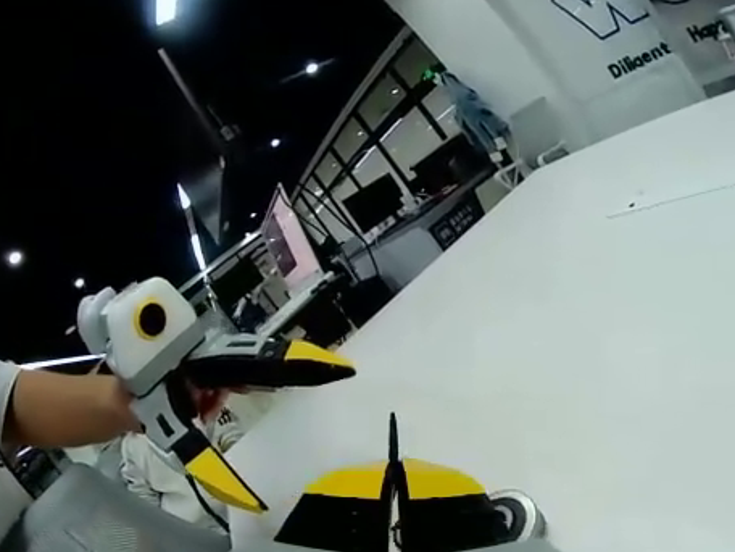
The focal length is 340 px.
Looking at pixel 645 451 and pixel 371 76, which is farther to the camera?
pixel 371 76

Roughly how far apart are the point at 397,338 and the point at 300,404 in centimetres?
19.0

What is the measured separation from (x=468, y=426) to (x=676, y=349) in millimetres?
162

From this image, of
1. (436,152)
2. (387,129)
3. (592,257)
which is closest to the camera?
(592,257)

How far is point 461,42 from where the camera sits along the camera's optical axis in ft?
6.535

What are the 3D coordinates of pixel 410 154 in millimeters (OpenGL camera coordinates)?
(480, 1413, -3764)

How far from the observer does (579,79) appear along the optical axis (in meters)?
1.677

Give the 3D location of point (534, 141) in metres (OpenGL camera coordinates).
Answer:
(1.121, 0.942, -2.015)

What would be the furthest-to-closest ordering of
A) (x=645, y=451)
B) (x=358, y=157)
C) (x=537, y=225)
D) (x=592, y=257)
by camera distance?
(x=358, y=157) → (x=537, y=225) → (x=592, y=257) → (x=645, y=451)

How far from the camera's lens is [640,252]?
0.256 m

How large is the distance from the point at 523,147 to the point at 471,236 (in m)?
1.779

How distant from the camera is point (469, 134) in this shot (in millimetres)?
2262

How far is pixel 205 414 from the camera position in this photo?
25.8 cm

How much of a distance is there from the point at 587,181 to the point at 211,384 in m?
0.690

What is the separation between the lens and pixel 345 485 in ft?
0.263

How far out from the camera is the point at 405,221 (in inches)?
91.81

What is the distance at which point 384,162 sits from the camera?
160.79 inches

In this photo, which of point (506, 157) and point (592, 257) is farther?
point (506, 157)

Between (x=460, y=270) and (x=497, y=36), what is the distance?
7.109 ft

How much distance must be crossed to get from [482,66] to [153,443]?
260.6 centimetres

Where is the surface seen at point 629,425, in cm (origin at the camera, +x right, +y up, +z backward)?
(14.2, -7.9, -13.2)

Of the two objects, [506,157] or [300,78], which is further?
[300,78]

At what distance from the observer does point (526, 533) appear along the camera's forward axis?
0.110 meters
